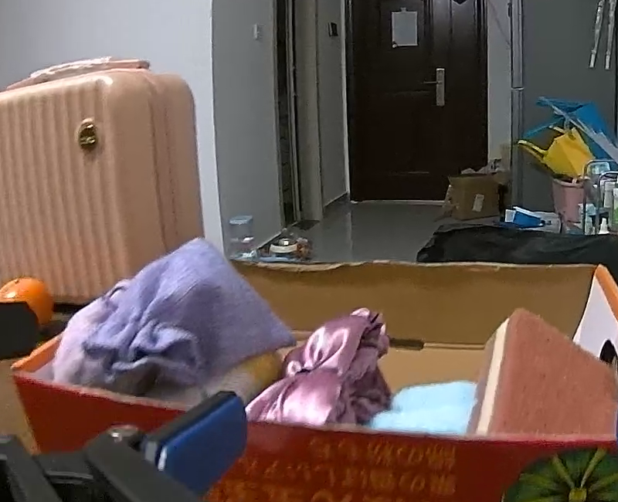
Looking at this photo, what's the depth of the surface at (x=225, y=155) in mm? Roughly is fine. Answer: 2985 millimeters
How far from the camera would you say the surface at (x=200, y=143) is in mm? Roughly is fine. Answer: 2884 millimeters
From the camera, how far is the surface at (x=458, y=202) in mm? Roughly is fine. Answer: 4148 millimeters
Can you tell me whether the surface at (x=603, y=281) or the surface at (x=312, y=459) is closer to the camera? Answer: The surface at (x=312, y=459)
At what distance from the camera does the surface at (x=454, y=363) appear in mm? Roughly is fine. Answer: 407 millimeters
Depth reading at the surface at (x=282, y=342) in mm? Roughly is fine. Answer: 346 millimeters
